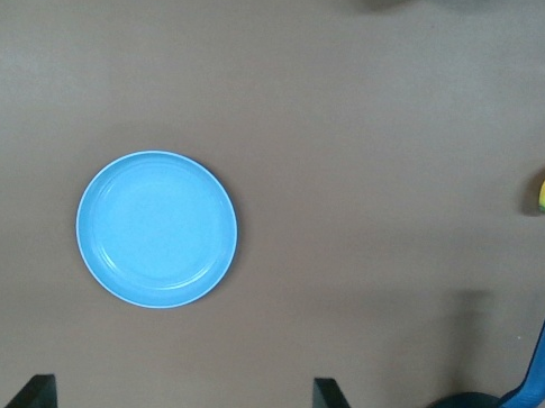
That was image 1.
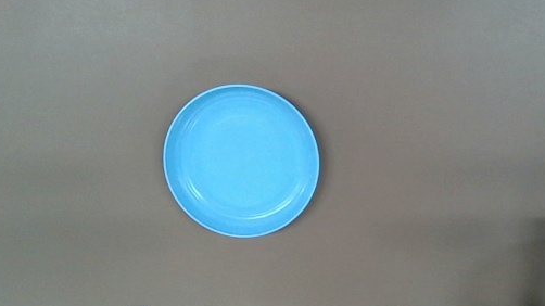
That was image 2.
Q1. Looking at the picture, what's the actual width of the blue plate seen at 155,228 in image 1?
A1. 202 mm

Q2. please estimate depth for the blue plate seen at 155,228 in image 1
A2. 555 mm

